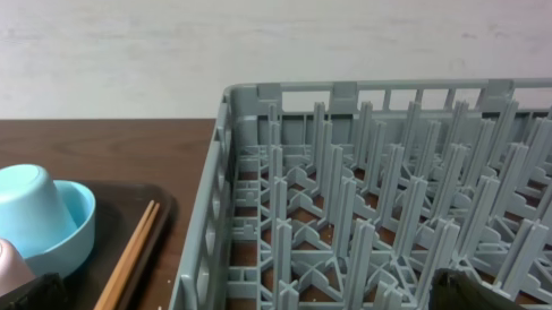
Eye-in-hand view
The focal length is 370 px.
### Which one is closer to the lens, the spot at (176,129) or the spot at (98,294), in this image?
Going with the spot at (98,294).

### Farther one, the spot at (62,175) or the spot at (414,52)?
I think the spot at (414,52).

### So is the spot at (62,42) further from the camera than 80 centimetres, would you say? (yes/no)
No.

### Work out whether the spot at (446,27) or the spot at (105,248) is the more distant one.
My answer is the spot at (446,27).

